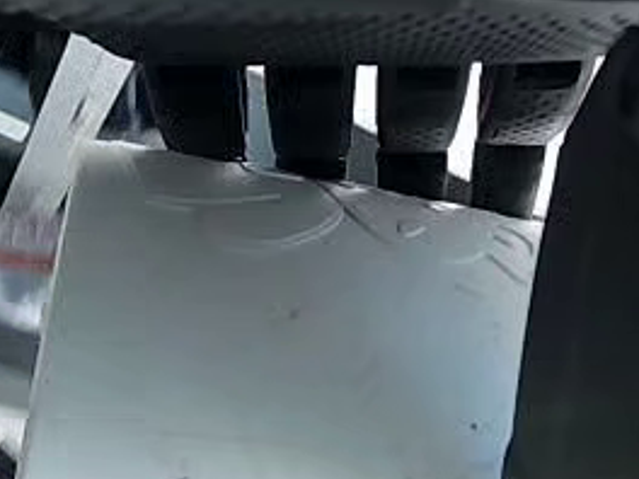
Question: Tell me the distance between the spot at pixel 83,172 and the spot at pixel 112,460. I need it in cm.
Answer: 4.0cm

Question: How far is the spot at pixel 487,15 from where the picture was taken, in cm?
Answer: 6.9cm

Question: Which is the more distant of the spot at pixel 112,460 and the spot at pixel 555,286?
Answer: the spot at pixel 112,460

Question: I need to know: is the spot at pixel 560,257 nearer the camera than the spot at pixel 83,172 is? (yes/no)
Answer: yes

